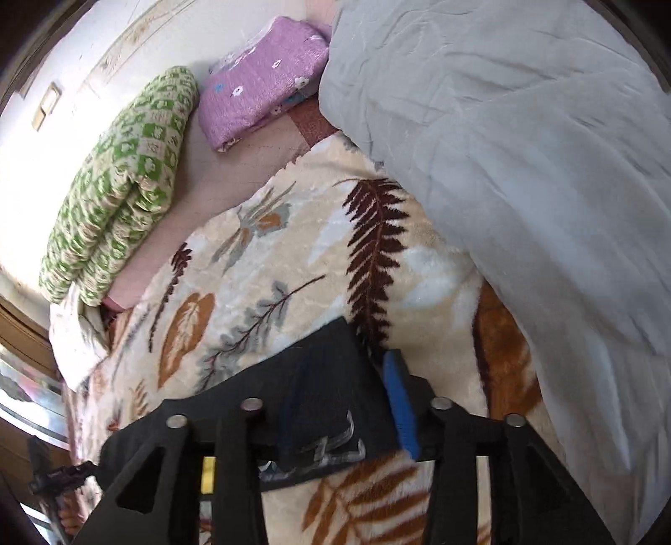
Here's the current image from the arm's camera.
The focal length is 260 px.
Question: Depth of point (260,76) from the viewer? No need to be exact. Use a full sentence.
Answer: As far as I can tell, point (260,76) is 279 millimetres from the camera.

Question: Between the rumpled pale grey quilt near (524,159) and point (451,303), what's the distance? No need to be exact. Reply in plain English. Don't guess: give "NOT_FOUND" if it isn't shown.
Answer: Straight-line distance, the rumpled pale grey quilt near (524,159) to point (451,303): 115 millimetres.

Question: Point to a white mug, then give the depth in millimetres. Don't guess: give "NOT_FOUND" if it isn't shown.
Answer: NOT_FOUND

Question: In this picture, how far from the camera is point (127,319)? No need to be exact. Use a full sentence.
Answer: Measured from the camera, point (127,319) is 471 millimetres away.

